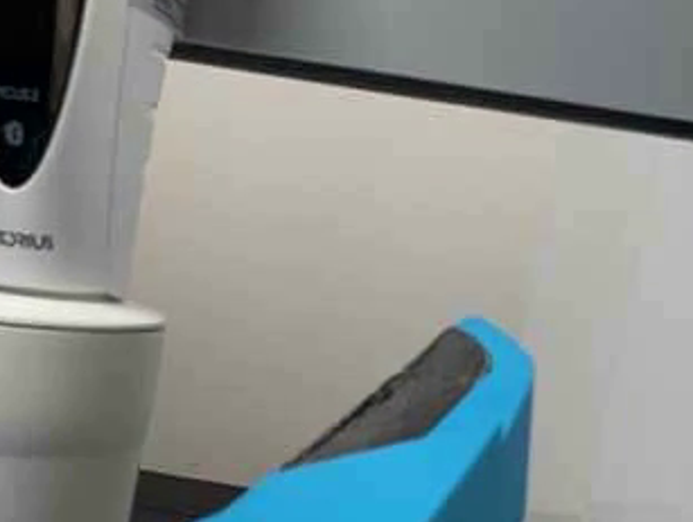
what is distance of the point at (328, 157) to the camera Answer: roughly 30.7 inches
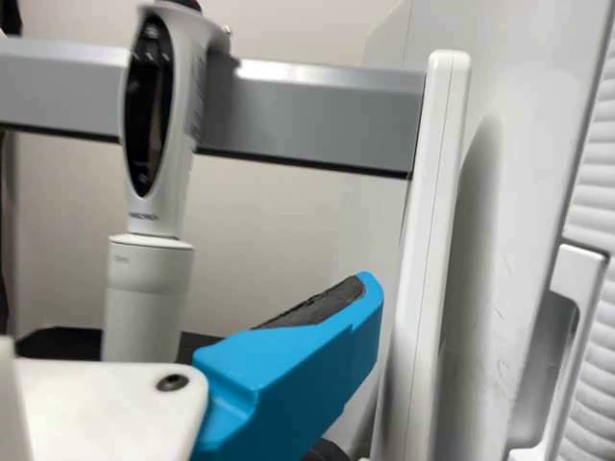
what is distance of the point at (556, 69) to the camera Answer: roughly 7.0 inches
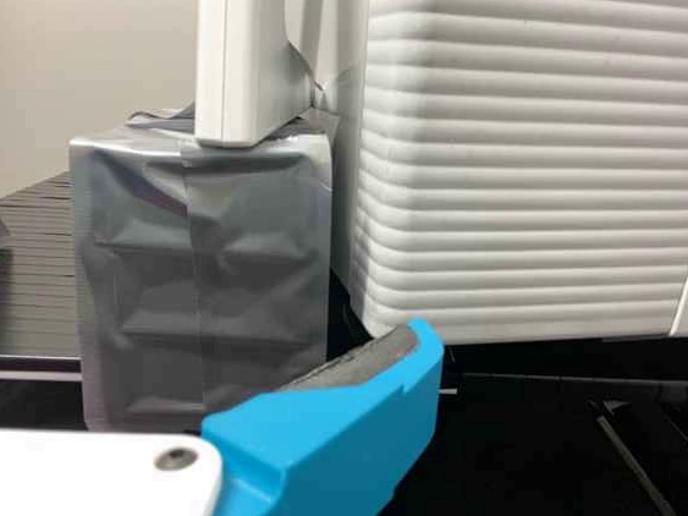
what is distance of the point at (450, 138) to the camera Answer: roughly 7.0 inches
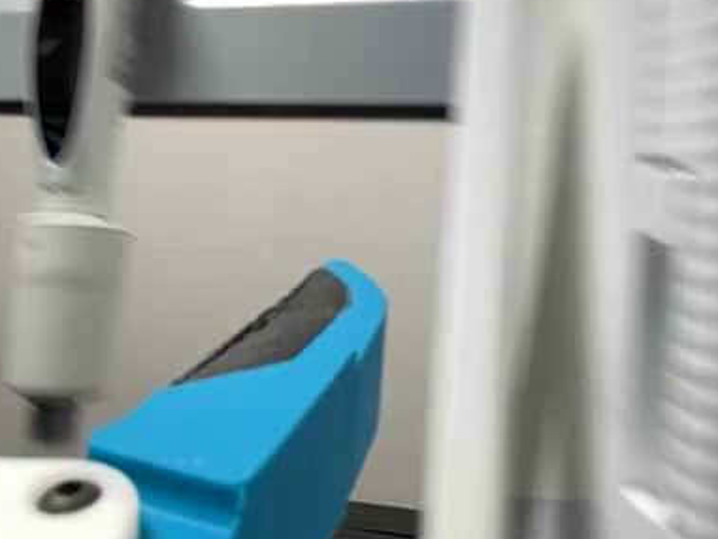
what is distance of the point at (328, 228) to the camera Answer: roughly 34.5 inches
